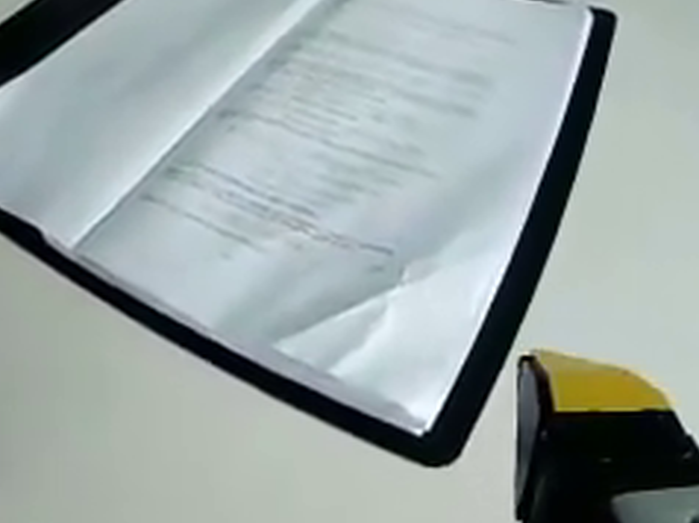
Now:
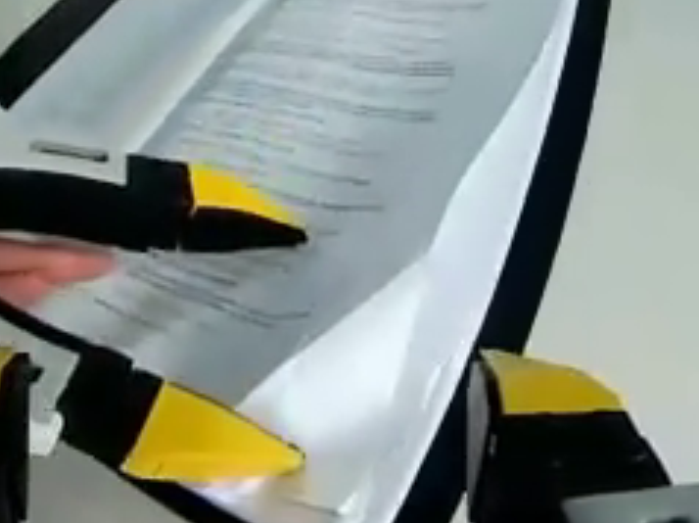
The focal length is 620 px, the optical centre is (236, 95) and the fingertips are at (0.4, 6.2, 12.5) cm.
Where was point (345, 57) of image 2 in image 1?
[398, 55]
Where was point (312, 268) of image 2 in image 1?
[383, 212]
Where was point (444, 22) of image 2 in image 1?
[481, 43]
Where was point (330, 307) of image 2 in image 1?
[401, 247]
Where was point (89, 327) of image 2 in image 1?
[179, 239]
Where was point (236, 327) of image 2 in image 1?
[326, 249]
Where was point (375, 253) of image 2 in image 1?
[434, 209]
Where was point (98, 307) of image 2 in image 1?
[188, 220]
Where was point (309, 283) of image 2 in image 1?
[382, 223]
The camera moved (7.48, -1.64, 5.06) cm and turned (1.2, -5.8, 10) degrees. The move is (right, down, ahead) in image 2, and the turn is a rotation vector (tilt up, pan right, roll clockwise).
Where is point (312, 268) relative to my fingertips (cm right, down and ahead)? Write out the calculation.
Same point in image 1: (383, 212)
Lens distortion: small
Without the rotation = (383, 212) rotated by (-1.2, 5.8, -10) degrees = (472, 195)
Shift in x = 472 − 312 = 160 px
Pixels from centre = 472 − 236 = 236 px
Depth = (focal length × move right − pixels from centre × move ahead) ÷ shift = (620 × 7.48 − 236 × 5.06) ÷ 160 = (4637.6 − 1194.16) ÷ 160 = 3443.44 ÷ 160 = 21.5 cm
Right of the camera ≈ 2.8 cm
Down from the camera ≈ 6.2 cm
Offset = (right, down, depth) − fingertips = (2.8, 6.2, 21.5) − (0.4, 6.2, 12.5) = (2.4, 0.0, 9.0) cm
Would closing now pinch that exact spot? no
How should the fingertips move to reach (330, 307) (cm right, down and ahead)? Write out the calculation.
Same point in image 1: (401, 247)
Lens distortion: small
Without the rotation = (401, 247) rotated by (-1.2, 5.8, -10) degrees = (497, 229)
Shift in x = 497 − 330 = 167 px
Pixels from centre = 497 − 236 = 261 px
Depth = (focal length × move right − pixels from centre × move ahead) ÷ shift = (620 × 7.48 − 261 × 5.06) ÷ 167 = (4637.6 − 1320.66) ÷ 167 = 3316.94 ÷ 167 = 19.9 cm
Right of the camera ≈ 3.2 cm
Down from the camera ≈ 7.1 cm
Offset = (right, down, depth) − fingertips = (3.2, 7.1, 19.9) − (0.4, 6.2, 12.5) = (2.8, 0.9, 7.4) cm
Would closing now pinch that exact spot? no
